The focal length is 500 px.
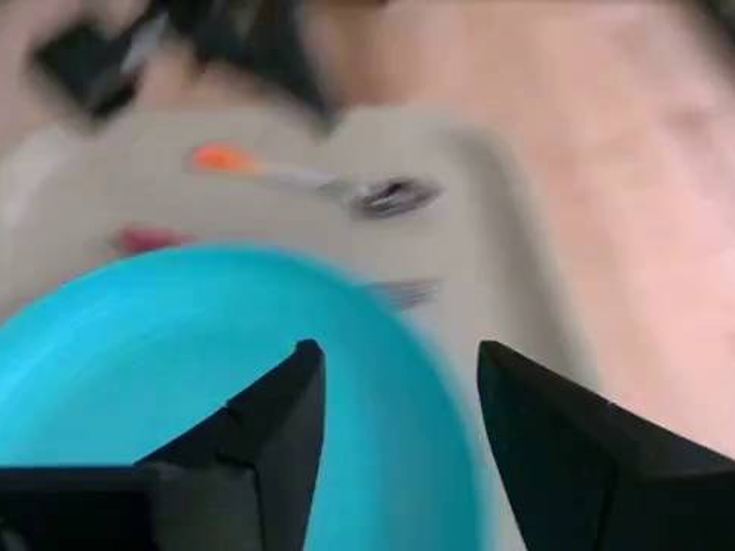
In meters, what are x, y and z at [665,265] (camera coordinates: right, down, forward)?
(0.200, -0.007, 0.334)

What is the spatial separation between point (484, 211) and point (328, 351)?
15.5 centimetres

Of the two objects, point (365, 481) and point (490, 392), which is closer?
point (490, 392)

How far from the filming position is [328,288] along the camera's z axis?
0.949ft

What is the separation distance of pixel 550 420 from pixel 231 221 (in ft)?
0.940

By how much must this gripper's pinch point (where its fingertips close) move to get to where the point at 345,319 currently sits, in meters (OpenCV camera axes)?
(-0.022, 0.006, 0.173)

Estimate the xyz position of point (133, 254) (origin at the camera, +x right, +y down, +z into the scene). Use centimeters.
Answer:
(-14.6, -1.3, 30.8)

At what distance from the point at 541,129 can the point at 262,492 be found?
405mm

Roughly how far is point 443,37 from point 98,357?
15.94 inches

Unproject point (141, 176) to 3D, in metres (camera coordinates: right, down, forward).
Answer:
(-0.159, -0.069, 0.345)

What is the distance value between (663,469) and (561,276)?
0.283m

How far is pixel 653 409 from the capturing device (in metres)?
0.275

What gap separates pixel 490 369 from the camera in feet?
0.312

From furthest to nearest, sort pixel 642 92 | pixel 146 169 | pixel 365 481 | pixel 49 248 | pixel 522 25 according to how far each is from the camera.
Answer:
pixel 522 25
pixel 642 92
pixel 146 169
pixel 49 248
pixel 365 481

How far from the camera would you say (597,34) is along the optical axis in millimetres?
492

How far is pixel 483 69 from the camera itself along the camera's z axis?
0.446 metres

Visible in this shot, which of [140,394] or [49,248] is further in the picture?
[49,248]

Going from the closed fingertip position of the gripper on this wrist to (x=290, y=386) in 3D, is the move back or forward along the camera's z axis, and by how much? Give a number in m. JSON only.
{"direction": "back", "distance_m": 0.028}

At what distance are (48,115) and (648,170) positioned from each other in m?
0.465

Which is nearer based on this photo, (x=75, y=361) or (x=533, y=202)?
(x=75, y=361)

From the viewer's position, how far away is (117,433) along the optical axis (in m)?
0.238

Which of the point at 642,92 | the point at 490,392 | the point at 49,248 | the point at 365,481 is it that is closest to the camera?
the point at 490,392

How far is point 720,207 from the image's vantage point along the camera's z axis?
1.207 feet

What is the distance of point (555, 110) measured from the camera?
0.420 metres

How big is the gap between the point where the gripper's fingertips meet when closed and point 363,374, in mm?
160

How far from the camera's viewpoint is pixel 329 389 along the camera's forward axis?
260 millimetres

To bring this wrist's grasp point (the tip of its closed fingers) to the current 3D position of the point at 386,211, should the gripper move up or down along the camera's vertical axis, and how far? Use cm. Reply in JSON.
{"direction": "up", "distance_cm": 6.2}
